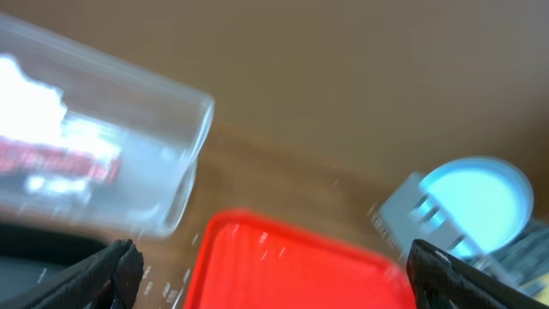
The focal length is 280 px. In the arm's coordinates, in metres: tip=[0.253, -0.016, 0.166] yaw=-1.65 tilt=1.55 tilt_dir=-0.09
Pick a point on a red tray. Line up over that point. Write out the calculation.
Red tray: pixel (269, 266)
Where the gripper would land: below the picture
Error right in the picture ≈ 0.076 m
Error up in the picture ≈ 0.160 m
Picture right, in the arm's axes = (cos(yaw), sin(yaw)) = (cos(-1.65), sin(-1.65)) = (-0.079, -0.997)
Picture up, in the arm's axes = (-sin(yaw), cos(yaw)) = (0.997, -0.079)
Move = error right × picture right + error up × picture up = 0.076 × (-0.079, -0.997) + 0.160 × (0.997, -0.079) = (0.154, -0.088) m
Goal = tip + move = (0.253, -0.016) + (0.154, -0.088) = (0.407, -0.104) m
Distance to move = √(0.154² + (-0.088)²) = 0.177 m
Lined up before the move (within 0.02 m)? 0.177 ≥ 0.02, so no
